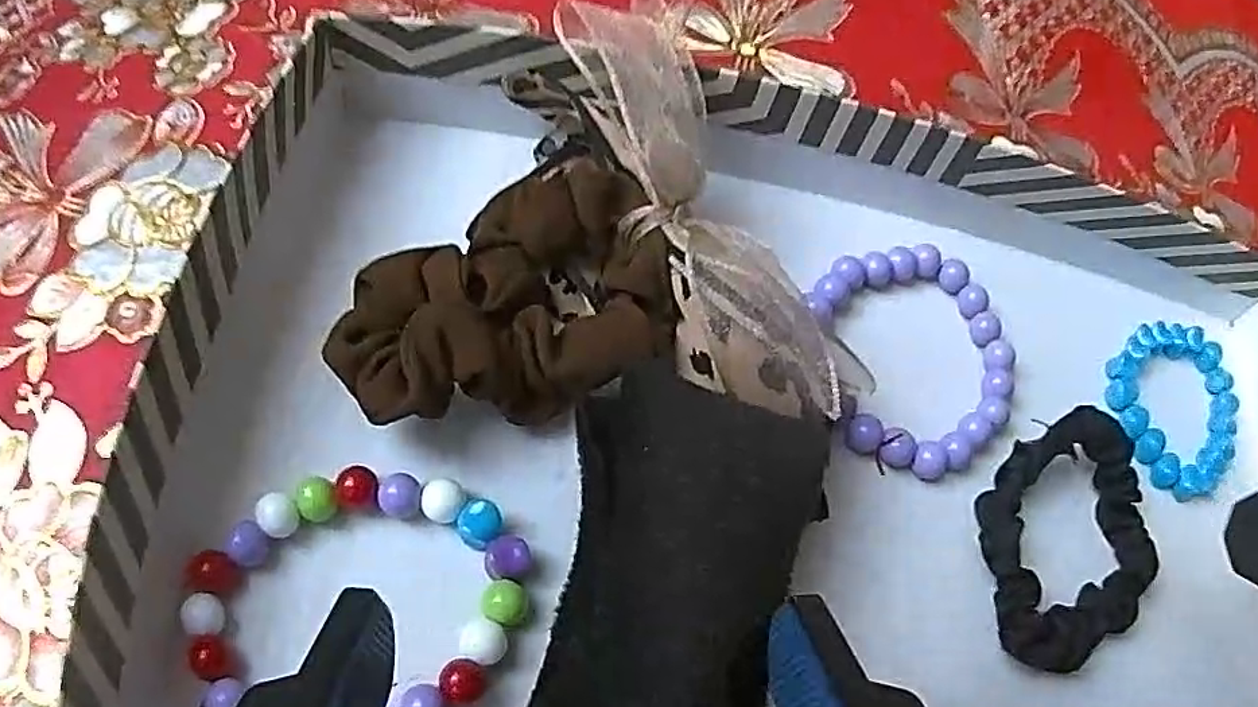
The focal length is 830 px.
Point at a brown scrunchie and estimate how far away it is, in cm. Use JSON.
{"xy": [435, 322], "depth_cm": 16.7}
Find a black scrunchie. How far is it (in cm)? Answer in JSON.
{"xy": [1056, 638], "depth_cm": 17.1}
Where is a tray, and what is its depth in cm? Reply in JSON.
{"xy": [389, 128], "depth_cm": 21.4}
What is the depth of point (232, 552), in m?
0.16
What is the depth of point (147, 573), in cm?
14.6
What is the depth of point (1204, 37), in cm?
28.3
